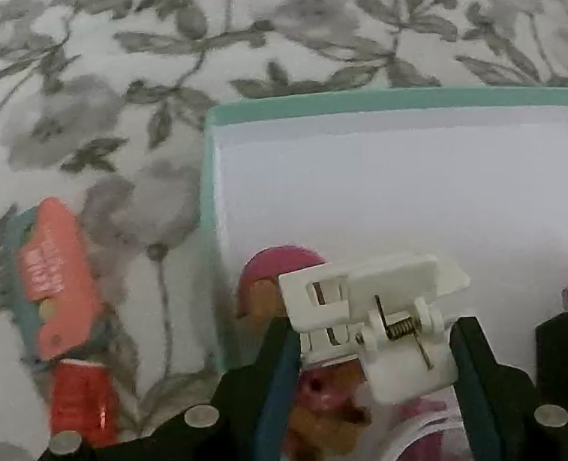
Of pixel (125, 214) and pixel (359, 444), which lies nearer to the camera? Reply in plain English.

Pixel (359, 444) is closer to the camera.

From where this photo was taken, how far away is pixel (37, 356) in centimetres? No need to be exact. Reply in plain English.

Close to 16 cm.

Who's farther from the camera here, pixel (250, 294) or pixel (359, 76)? Reply in plain English.

The farther one is pixel (359, 76).

Distance of pixel (506, 338) from the lens in centimetres? No need to be exact. Reply in plain English.

Roughly 18 cm from the viewpoint.

In three-dimensional space, how far apart are pixel (37, 356) and pixel (506, 338) in centimetres? No need to be exact. Reply in plain English.

Estimated: 20 cm.

Depth of pixel (434, 402) from the viewer in centimetres? No need to be exact. Reply in plain English.

Roughly 17 cm from the viewpoint.

